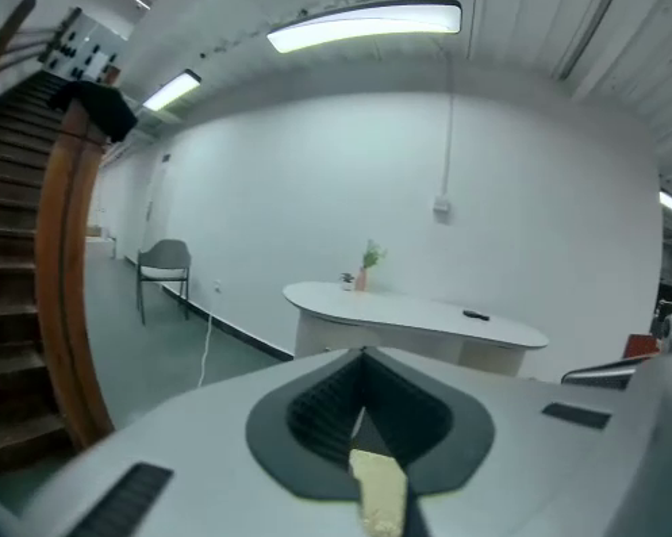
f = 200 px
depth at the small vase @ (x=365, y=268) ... 1.08 meters
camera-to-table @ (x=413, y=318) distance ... 0.75 meters
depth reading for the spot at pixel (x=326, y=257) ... 1.35 meters
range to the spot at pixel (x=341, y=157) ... 1.29 meters
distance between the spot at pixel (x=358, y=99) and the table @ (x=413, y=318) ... 1.54 meters
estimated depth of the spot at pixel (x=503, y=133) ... 0.87 meters
